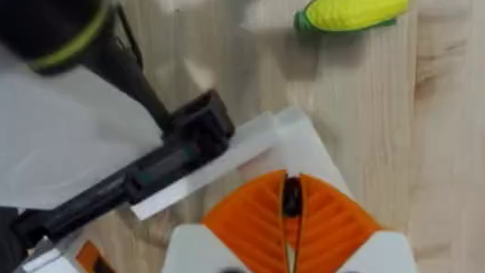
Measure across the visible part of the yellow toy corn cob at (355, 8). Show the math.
Physical span ≈ 9.0 cm
Opposite edges: (295, 15), (408, 2)
Span in the image = √((408 − 295)² + (15 − 2)²) = 114 px
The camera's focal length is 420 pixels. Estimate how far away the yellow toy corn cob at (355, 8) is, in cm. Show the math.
Distance = focal length × physical span / span in the image = 420 × 9.0 / 114 = 33.2 cm
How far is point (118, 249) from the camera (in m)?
0.395
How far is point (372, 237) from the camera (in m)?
0.159
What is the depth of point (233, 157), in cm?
17.9
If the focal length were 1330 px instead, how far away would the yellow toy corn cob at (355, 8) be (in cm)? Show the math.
Distance = focal length × physical span / span in the image = 1330 × 9.0 / 114 = 105.0 cm
